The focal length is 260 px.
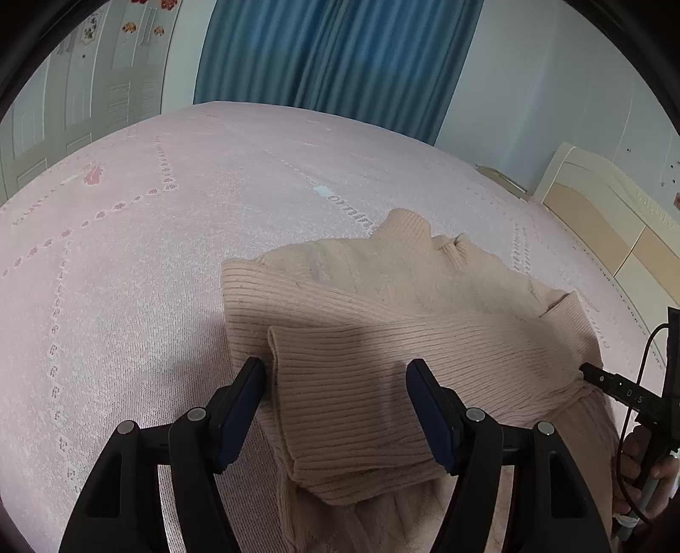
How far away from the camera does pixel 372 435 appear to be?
9.8 centimetres

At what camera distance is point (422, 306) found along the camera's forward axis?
19.4 cm

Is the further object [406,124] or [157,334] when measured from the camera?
[406,124]

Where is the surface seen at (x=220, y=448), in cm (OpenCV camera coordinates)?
(-3.3, 4.4, 6.1)

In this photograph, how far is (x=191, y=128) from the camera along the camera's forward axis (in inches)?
19.12

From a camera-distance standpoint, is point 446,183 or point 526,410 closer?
point 526,410

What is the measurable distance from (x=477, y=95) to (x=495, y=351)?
7.360 feet

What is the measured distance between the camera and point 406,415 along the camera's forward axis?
4.24 inches

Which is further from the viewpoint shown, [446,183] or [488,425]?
[446,183]

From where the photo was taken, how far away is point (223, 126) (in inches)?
20.89

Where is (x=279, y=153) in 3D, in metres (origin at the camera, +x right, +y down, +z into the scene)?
(-0.101, -0.256, 0.416)

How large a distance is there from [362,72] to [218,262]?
6.348 ft

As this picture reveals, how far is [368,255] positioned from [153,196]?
253 millimetres

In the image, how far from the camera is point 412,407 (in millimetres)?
111

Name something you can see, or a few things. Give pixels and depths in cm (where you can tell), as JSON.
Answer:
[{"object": "cream headboard", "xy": [608, 221]}, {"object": "pink bedspread", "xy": [149, 221], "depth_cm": 20.1}, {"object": "beige ribbed knit sweater", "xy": [383, 298]}]

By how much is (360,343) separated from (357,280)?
72 millimetres

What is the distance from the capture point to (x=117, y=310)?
13.1 cm

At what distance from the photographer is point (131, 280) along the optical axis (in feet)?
0.496
